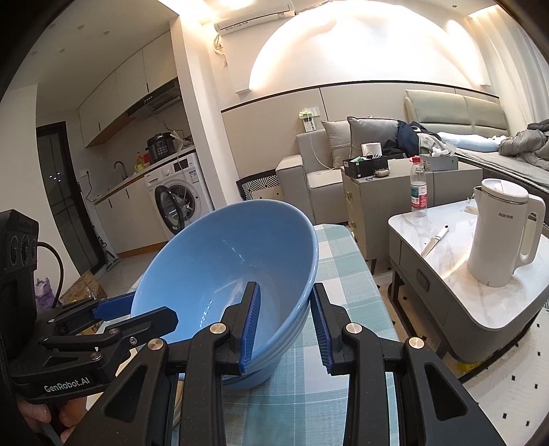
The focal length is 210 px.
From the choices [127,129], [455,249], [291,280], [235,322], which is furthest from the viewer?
[127,129]

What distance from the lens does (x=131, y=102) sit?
143.7cm

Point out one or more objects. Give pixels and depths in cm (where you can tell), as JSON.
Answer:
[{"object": "knife", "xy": [434, 242], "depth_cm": 51.6}, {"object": "white kettle", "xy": [498, 237]}, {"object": "side table", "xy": [446, 261], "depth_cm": 43.6}]

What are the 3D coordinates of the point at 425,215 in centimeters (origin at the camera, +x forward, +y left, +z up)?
(67.6, -54.4, 8.4)

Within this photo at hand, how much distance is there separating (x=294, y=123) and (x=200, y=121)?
91.2cm

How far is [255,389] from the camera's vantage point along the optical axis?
0.724ft

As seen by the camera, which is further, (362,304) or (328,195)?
(328,195)

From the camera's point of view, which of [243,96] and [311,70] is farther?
[243,96]

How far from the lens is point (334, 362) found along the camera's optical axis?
0.214 ft

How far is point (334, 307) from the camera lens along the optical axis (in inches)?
3.79

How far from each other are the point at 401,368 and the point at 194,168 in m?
1.829

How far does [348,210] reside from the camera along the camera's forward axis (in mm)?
1193

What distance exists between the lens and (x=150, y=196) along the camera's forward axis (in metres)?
1.685

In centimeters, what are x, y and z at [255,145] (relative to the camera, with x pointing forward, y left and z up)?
(200.6, 29.8, 94.7)

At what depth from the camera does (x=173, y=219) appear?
1.735 m

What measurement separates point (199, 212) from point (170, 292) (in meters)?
1.728

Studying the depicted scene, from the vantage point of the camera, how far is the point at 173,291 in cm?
18.1

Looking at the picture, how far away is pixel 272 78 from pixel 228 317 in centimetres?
229.1
